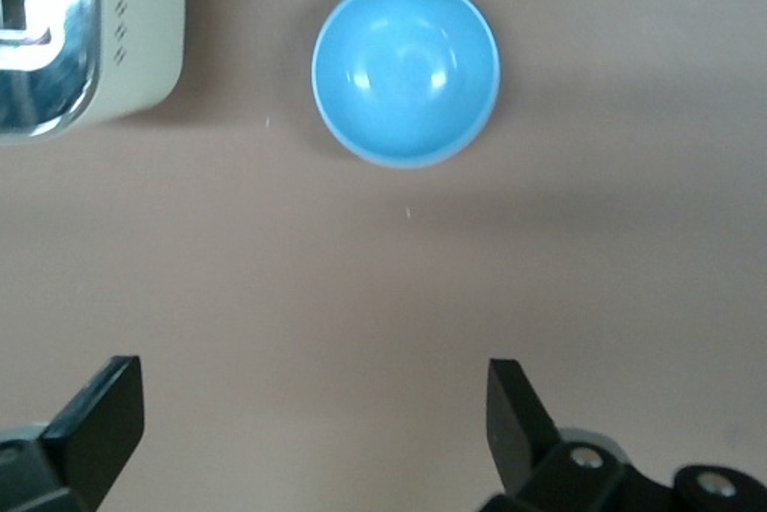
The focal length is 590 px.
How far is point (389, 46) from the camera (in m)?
0.454
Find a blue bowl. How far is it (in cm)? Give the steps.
Position in the image: (404, 58)
Endpoints: (312, 71), (498, 71)
Apparent size = 498 − 312 = 186 px
Physical size ≈ 13.7 cm
Depth = focal length × physical size ÷ apparent size = 590 × 13.7 ÷ 186 = 43.5 cm
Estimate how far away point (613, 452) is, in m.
0.107
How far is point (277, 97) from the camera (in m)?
0.484
